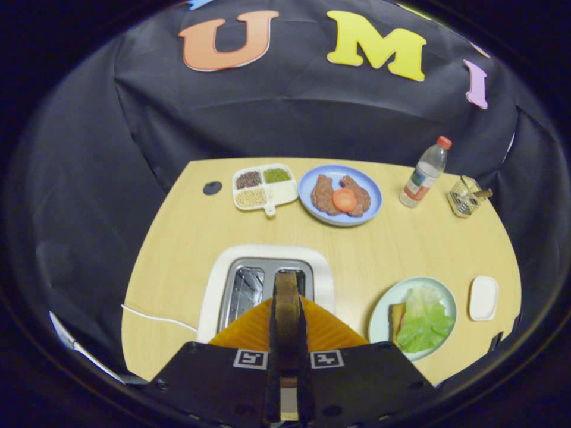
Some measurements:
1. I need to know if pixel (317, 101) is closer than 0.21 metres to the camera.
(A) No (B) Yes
A
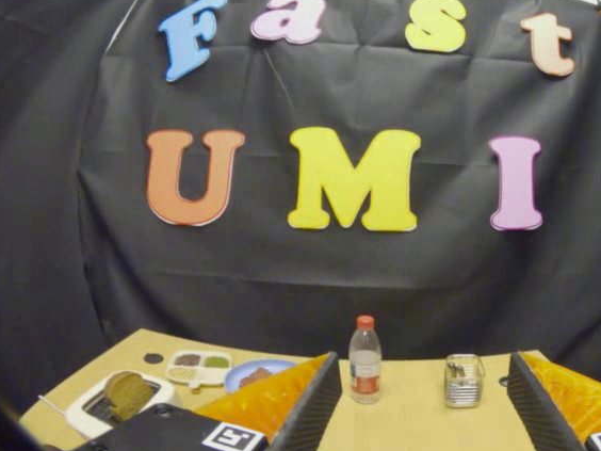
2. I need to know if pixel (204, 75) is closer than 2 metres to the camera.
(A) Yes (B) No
A
